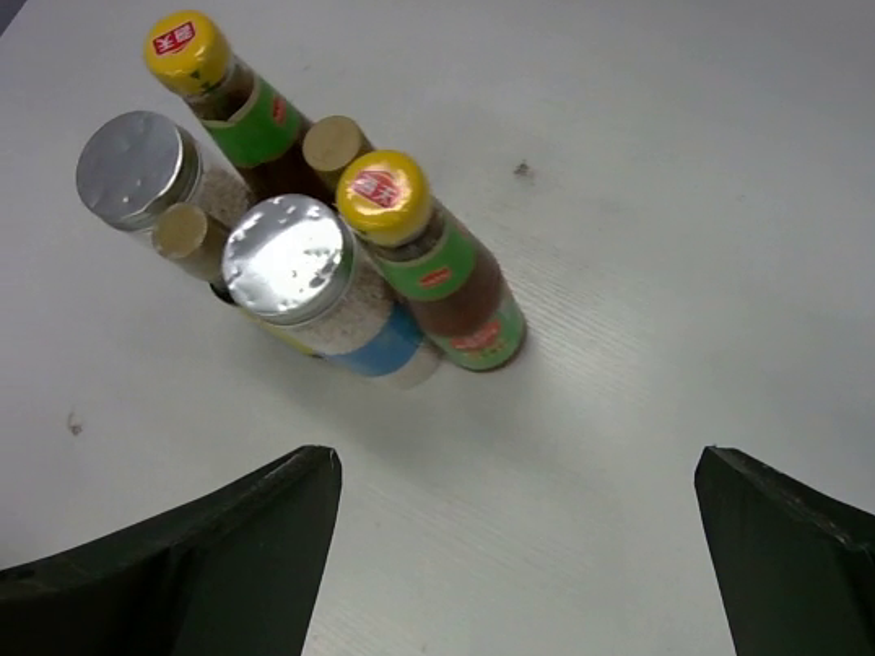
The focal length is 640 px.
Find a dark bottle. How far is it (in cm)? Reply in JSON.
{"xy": [257, 129], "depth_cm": 29.5}
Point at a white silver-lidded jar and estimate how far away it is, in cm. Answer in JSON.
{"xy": [298, 272], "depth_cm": 27.1}
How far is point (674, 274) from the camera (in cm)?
39.5
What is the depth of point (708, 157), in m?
0.41
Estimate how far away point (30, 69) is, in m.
0.52
